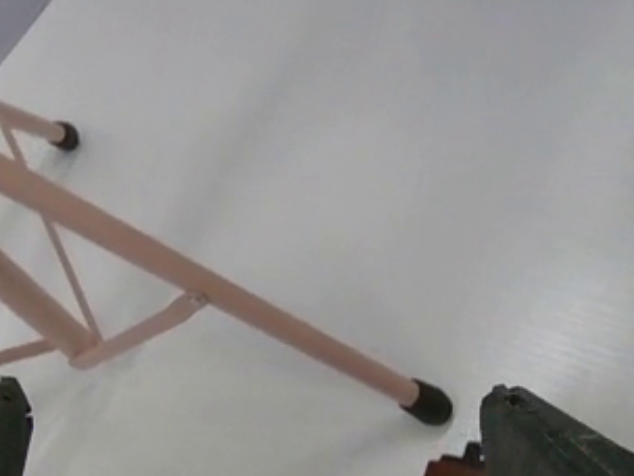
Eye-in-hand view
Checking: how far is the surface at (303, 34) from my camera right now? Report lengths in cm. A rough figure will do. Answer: 61 centimeters
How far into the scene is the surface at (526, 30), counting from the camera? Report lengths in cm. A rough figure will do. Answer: 56 centimeters
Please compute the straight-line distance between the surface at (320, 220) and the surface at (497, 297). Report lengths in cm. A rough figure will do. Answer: 12 centimeters
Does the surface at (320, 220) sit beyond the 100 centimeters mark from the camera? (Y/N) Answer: N
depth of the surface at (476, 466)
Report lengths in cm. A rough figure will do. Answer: 21 centimeters
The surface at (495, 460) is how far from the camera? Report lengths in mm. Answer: 140 millimeters
